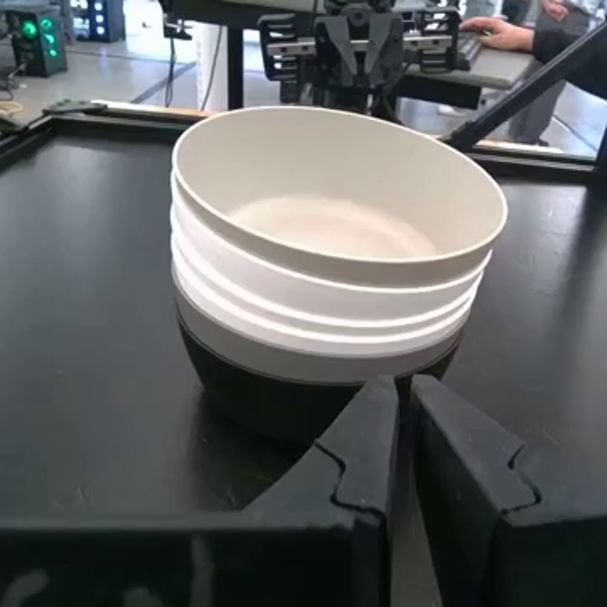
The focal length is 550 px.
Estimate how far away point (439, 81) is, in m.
1.021
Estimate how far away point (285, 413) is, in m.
0.254
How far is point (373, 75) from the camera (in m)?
0.491
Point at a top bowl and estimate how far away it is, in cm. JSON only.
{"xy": [326, 188], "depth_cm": 34.2}
